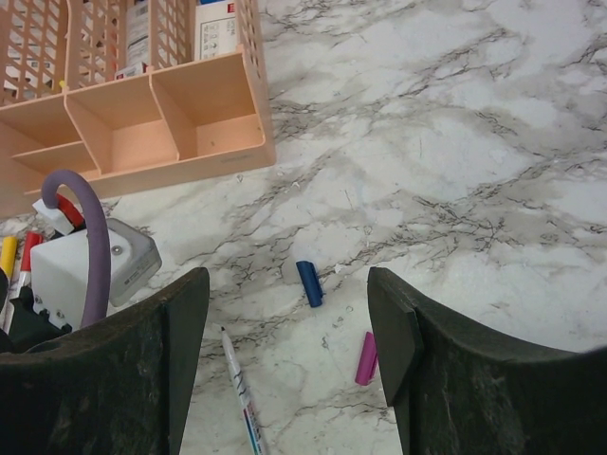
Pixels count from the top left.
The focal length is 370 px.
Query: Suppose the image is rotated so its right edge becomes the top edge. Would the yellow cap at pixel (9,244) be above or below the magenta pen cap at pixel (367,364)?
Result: below
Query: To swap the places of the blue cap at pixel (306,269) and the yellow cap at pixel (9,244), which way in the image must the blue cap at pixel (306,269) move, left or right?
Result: left
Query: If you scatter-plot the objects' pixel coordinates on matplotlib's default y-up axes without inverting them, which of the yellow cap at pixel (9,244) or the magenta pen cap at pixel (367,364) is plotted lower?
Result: the yellow cap
